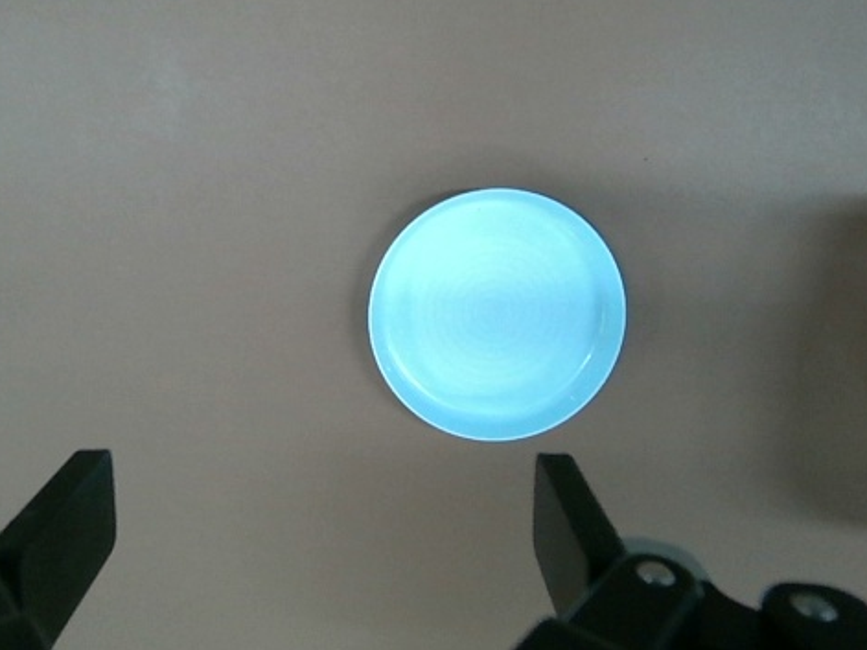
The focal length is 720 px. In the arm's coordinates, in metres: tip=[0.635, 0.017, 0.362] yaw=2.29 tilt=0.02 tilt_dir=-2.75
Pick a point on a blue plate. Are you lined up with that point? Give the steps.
Blue plate: pixel (496, 317)
Going straight down, the gripper lands at: (352, 273)
Offset right in the picture ≈ 0.106 m
Offset up in the picture ≈ -0.034 m
Picture right, in the arm's axes = (cos(yaw), sin(yaw)) = (cos(2.29), sin(2.29)) = (-0.659, 0.752)
Picture up, in the arm's axes = (-sin(yaw), cos(yaw)) = (-0.752, -0.659)
Move = offset right · picture right + offset up · picture up = 0.106 · (-0.659, 0.752) + (-0.034) · (-0.752, -0.659) = (-0.044, 0.102) m
New position = tip + move = (0.635, 0.017) + (-0.044, 0.102) = (0.591, 0.119) m
Distance to move = √((-0.044)² + 0.102²) = 0.111 m
Lined up (within 0.02 m)? 0.111 ≥ 0.02, so no
